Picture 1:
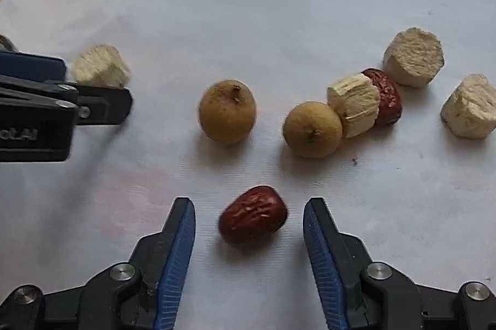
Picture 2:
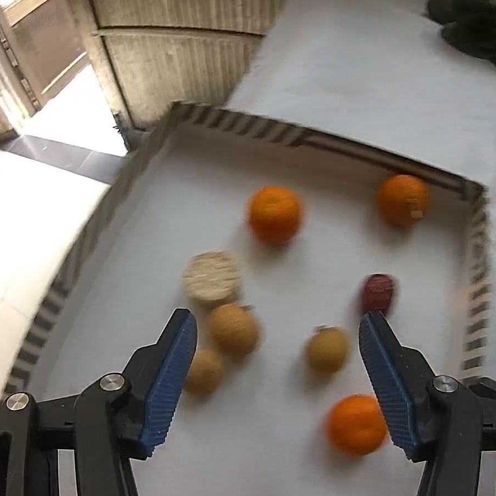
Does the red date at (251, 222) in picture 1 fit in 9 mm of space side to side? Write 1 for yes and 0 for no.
0

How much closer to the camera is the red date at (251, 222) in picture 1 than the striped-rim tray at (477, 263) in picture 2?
58 mm

